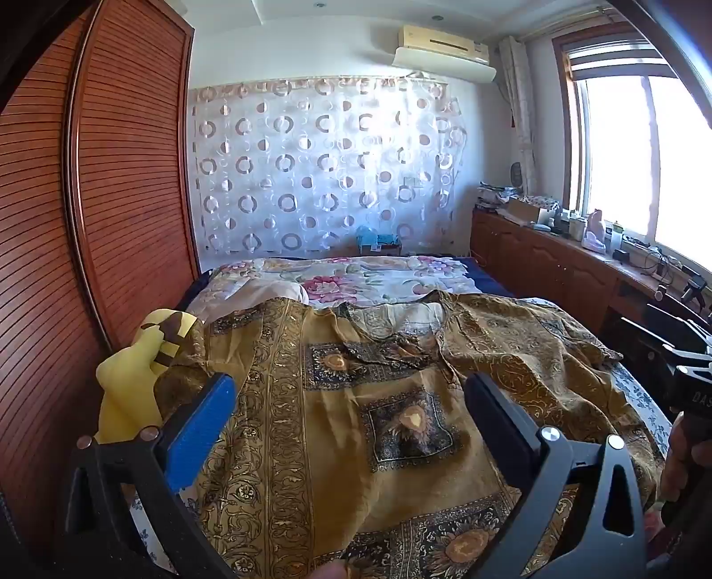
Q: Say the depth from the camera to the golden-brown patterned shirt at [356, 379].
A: About 12.1 inches.
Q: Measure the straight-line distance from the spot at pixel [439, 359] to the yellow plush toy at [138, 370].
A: About 19.0 inches.
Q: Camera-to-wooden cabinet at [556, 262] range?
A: About 48.2 inches.
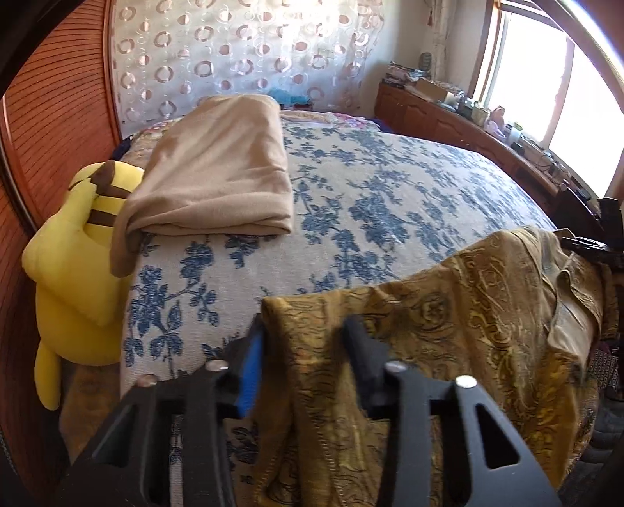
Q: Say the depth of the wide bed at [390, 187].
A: About 8.5 inches.
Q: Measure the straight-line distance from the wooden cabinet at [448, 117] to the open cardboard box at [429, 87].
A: About 13.4 inches.
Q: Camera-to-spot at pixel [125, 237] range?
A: About 5.7 inches.
